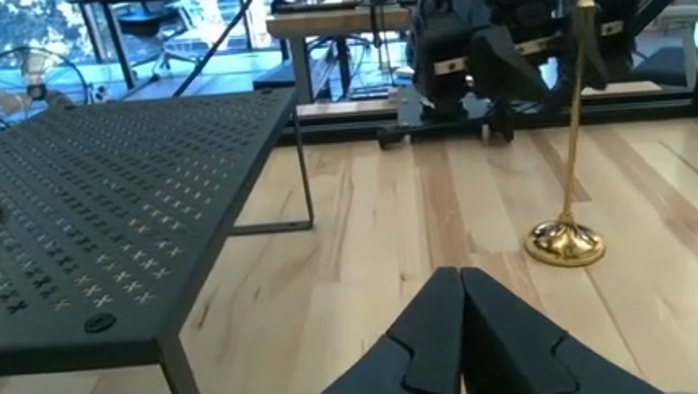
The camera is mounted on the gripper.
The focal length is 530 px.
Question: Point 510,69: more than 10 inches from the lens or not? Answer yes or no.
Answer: Yes.

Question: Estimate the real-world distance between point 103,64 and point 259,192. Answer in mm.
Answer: 4171 millimeters.

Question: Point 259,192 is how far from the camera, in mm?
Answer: 617 millimeters.

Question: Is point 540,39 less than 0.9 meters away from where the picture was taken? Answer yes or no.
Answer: Yes.

